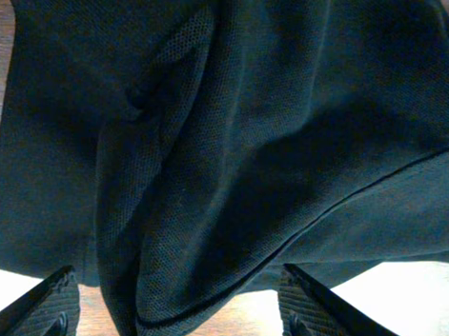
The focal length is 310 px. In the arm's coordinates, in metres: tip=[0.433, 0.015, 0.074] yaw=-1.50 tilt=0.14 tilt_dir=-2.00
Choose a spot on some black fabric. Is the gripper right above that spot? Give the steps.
Black fabric: at (242, 136)
Spot straight below the gripper: (170, 230)
Gap right in the image ≈ 0.035 m
Gap up in the image ≈ 0.024 m
Image right, in the arm's axes = (cos(yaw), sin(yaw)) = (cos(-1.50), sin(-1.50)) = (0.071, -0.997)
Image up, in the arm's axes = (-sin(yaw), cos(yaw)) = (0.997, 0.071)
Move = gap right · image right + gap up · image up = 0.035 · (0.071, -0.997) + 0.024 · (0.997, 0.071) = (0.026, -0.033) m
New position = tip + move = (0.433, 0.015) + (0.026, -0.033) = (0.459, -0.018) m
Length of the move = √(0.026² + (-0.033)²) = 0.042 m
Lined up (within 0.02 m)? 0.042 ≥ 0.02, so no
